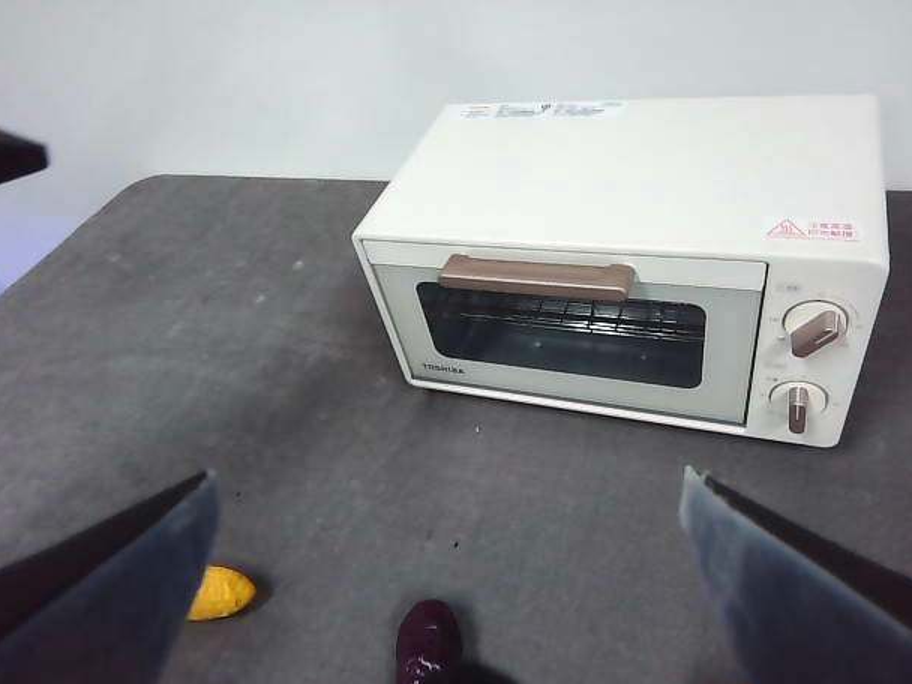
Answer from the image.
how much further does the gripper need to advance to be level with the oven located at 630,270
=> approximately 32.1 centimetres
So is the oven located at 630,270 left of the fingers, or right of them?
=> right
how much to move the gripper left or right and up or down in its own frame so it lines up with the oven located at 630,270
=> right: 11.3 centimetres, down: 3.5 centimetres
